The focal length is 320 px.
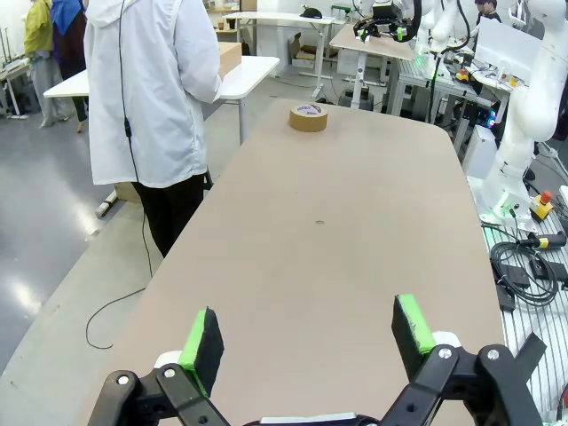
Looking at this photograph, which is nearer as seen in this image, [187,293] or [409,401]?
[409,401]

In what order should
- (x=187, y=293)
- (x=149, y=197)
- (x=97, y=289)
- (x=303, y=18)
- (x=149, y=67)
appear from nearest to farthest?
1. (x=187, y=293)
2. (x=149, y=67)
3. (x=149, y=197)
4. (x=97, y=289)
5. (x=303, y=18)

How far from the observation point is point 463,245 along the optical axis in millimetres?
572

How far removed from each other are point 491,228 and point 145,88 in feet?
3.406

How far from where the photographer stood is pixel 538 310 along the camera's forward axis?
1.997ft

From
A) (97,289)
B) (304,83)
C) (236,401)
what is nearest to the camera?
(236,401)

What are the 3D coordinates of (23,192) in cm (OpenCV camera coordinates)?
(-215.2, -20.1, 205.2)

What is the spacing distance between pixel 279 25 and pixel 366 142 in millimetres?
3315

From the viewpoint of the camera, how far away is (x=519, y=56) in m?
1.667

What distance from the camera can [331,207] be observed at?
64.2 cm

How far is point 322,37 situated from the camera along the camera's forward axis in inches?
133.36

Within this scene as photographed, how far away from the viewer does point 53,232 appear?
5.766 feet

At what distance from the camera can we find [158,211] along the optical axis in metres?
1.075

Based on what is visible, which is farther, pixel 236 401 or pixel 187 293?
pixel 187 293

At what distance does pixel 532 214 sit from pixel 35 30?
3841 millimetres

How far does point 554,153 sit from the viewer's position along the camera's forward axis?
2.886 meters

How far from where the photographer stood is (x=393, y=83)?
228.0 cm

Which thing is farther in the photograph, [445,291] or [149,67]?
[149,67]

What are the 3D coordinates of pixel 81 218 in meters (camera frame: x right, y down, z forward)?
(-1.344, 0.017, 1.863)

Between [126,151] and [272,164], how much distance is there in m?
0.421

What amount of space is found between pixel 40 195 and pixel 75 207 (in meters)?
0.472

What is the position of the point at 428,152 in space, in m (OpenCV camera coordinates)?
(0.417, -0.182, 0.839)

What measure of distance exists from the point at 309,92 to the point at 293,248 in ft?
10.673
